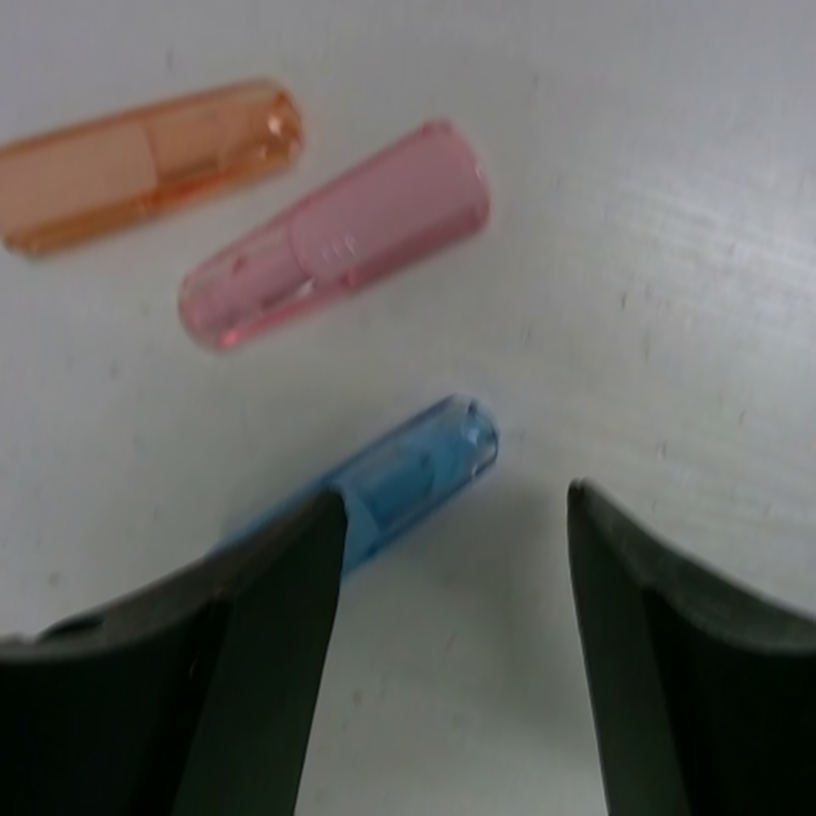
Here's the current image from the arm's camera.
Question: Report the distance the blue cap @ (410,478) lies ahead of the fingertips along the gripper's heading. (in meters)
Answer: 0.014 m.

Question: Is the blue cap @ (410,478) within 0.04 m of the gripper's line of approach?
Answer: Yes.

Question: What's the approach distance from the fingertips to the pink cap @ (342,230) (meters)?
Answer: 0.057 m.

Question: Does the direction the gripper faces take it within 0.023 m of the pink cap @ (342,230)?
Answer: No.

